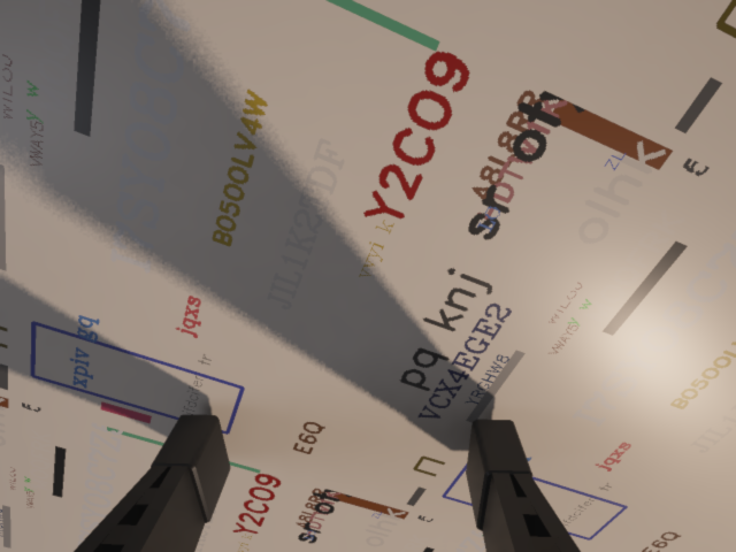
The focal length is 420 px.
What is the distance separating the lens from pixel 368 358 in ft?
0.32

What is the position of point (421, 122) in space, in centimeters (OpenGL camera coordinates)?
(0.9, 2.7, -7.2)

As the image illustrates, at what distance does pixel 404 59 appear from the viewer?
0.07m

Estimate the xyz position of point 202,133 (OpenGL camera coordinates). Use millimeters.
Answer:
(-29, 25, -74)

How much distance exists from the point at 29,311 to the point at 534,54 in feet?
0.38

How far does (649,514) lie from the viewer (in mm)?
119

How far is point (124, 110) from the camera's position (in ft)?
0.24

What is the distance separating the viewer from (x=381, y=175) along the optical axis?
7.6 centimetres

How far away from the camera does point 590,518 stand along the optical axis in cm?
12.1

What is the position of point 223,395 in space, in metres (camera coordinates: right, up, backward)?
(-0.036, -0.029, -0.103)

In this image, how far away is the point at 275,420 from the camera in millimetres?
107

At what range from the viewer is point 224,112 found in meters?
0.07

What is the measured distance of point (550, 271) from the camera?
0.09m
